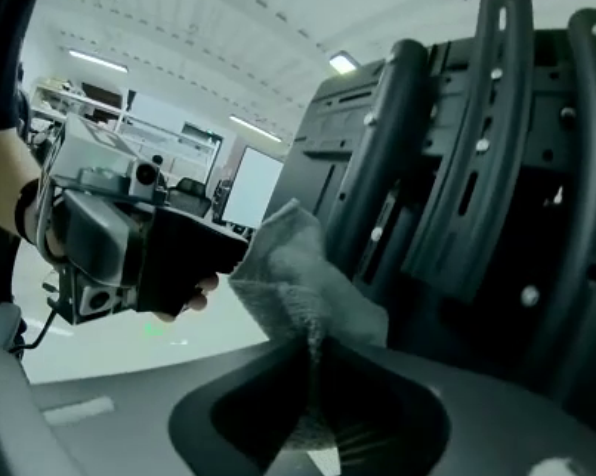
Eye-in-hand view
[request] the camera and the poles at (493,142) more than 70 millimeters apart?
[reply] yes
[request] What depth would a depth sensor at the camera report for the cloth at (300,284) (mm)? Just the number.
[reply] 116
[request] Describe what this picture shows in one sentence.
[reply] A gripper with dark fingers pinches a piece of light cloth near a dark rack with vertical rails, while a person's hand holds another device on the left in a bright room.
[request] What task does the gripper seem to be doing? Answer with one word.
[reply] Wiping
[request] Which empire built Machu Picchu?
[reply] The Inca Empire built Machu Picchu.
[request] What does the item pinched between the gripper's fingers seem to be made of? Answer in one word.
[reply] Fabric
